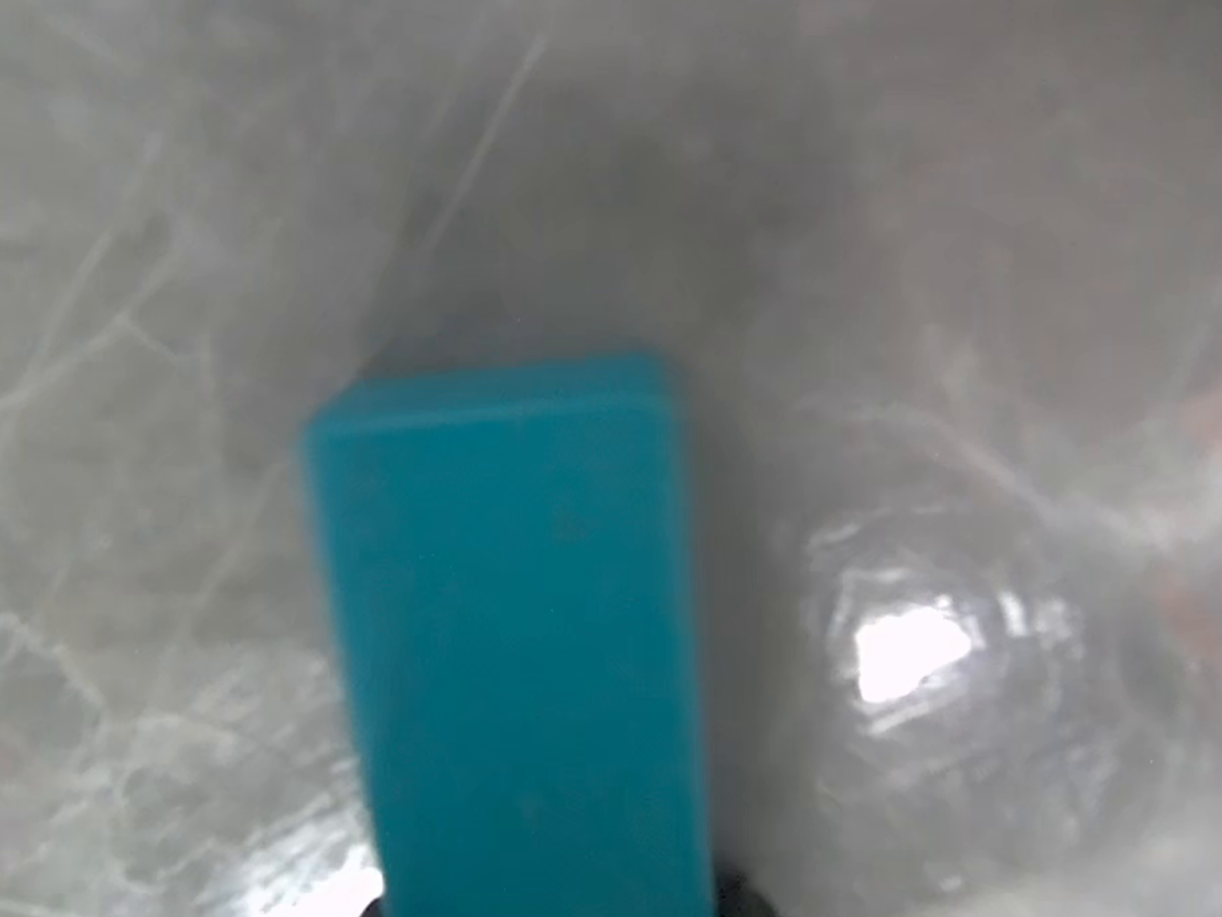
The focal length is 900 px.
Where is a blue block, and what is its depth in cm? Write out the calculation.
Position in the image: (504, 813)
Opposite edges: (375, 830), (705, 804)
Apparent size = √((705 − 375)² + (830 − 804)²) = 331 px
Real size ≈ 2.8 cm
Distance from the camera = focal length × real size ÷ apparent size = 900 × 2.8 ÷ 331 = 7.6 cm
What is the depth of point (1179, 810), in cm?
8.8
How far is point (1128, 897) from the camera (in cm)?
9.1
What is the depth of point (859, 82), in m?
0.07
